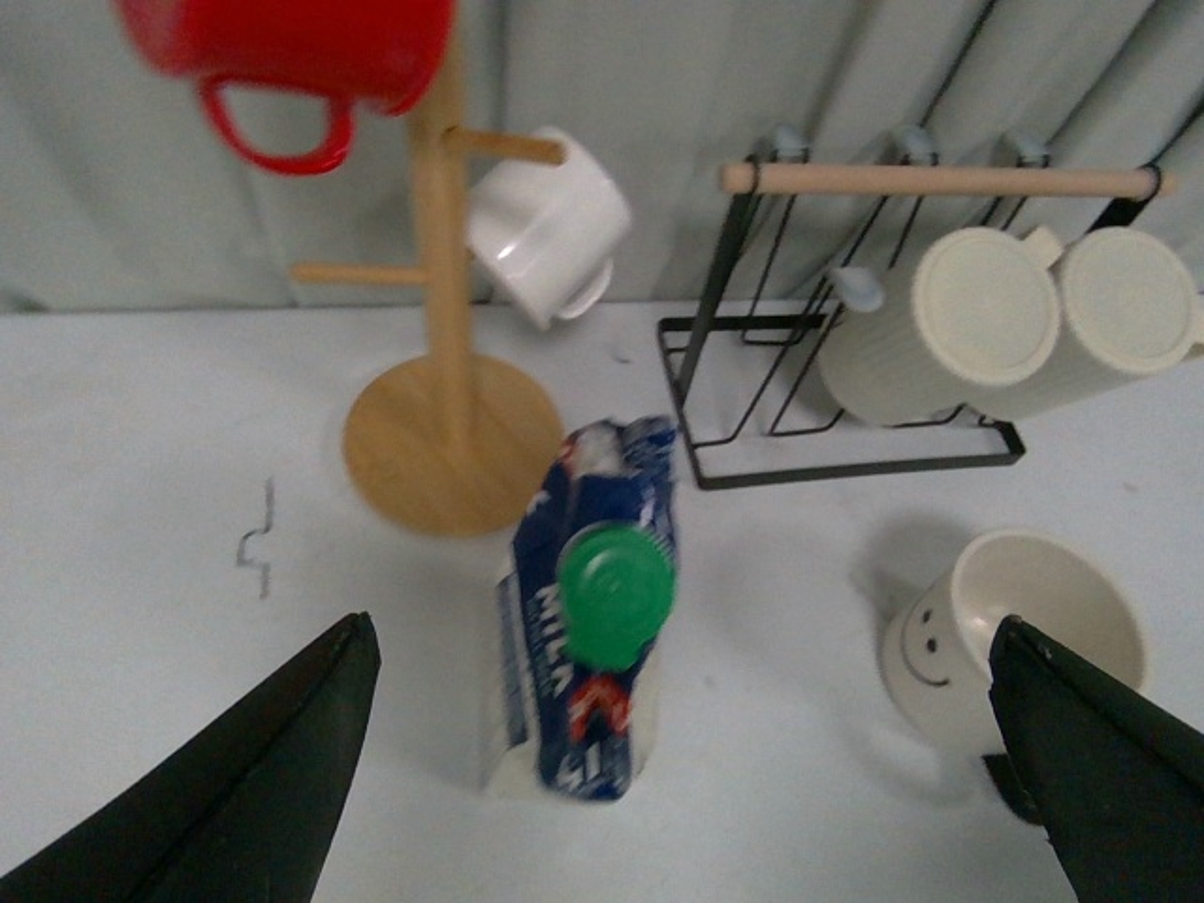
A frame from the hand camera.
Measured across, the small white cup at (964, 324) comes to 2.5 inches.
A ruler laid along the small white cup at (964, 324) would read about 4.5 inches.
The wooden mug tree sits 16.2 inches from the camera.
